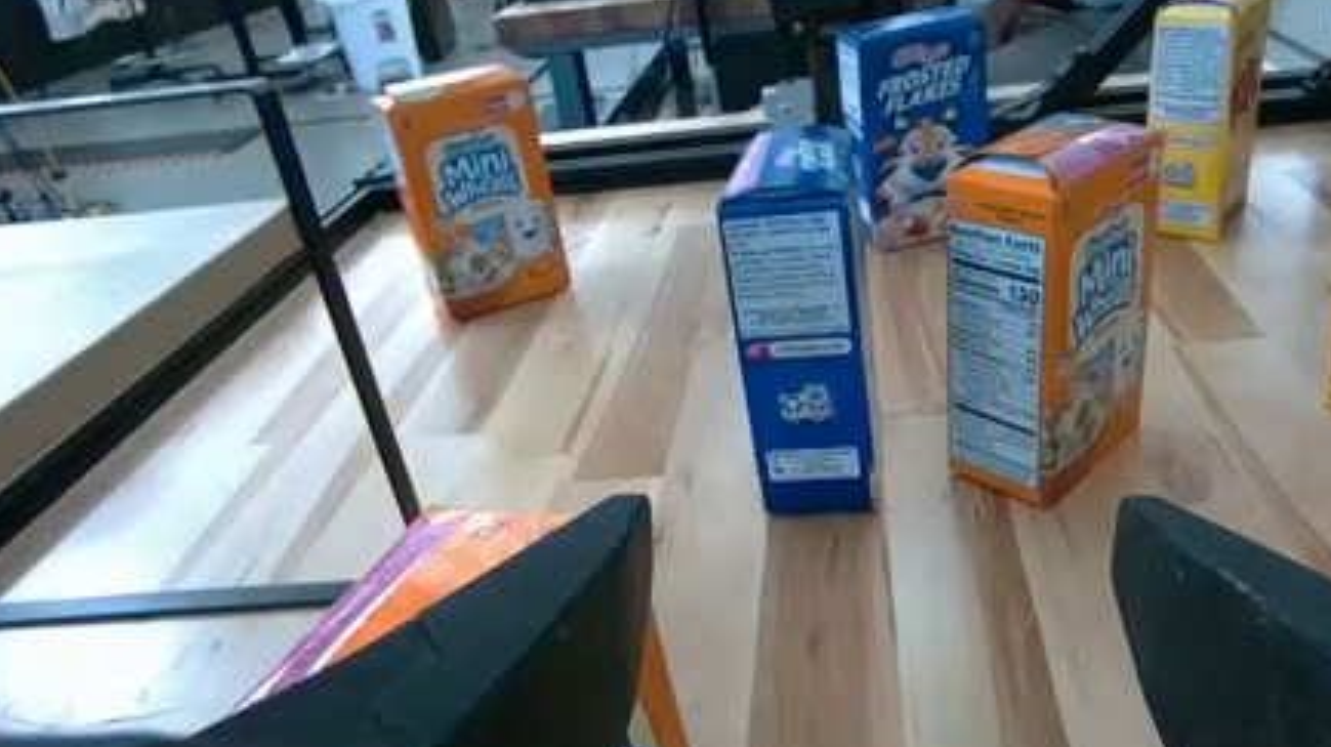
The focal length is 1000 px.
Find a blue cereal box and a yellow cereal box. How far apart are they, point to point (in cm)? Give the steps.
Blue cereal box: at (788, 219), depth ≈ 31.4 cm
Yellow cereal box: at (1212, 26), depth ≈ 49.4 cm
Difference in the image plane ≈ 24.3 cm
Depth difference = 49.4 − 31.4 = 18.0 cm
Total distance = √(difference in the image plane² + depth difference²) = √(24.3² + 18.0²) = 30.2 cm
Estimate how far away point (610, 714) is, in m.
0.090
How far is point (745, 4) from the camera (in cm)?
162.1
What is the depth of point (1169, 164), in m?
0.541
